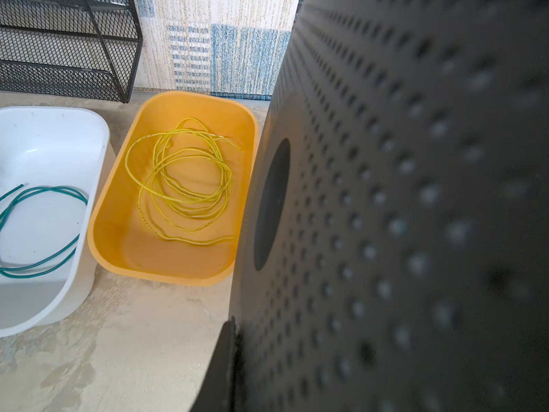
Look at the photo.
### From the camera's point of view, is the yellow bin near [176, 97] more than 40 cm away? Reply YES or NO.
NO

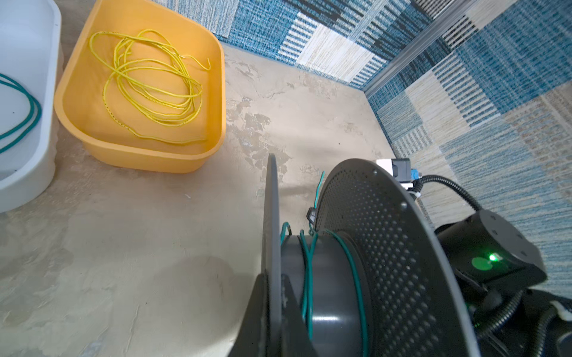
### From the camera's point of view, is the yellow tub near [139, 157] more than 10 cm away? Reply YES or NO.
YES

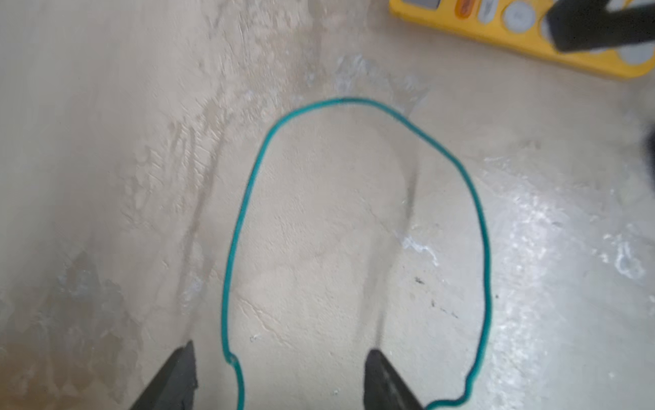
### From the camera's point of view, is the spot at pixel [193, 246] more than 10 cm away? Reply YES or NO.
YES

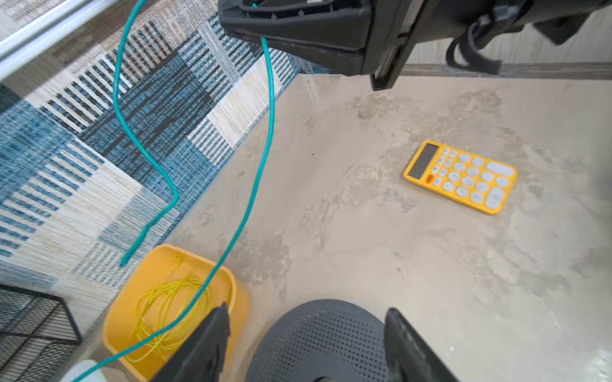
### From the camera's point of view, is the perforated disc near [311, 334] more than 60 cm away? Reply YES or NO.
NO

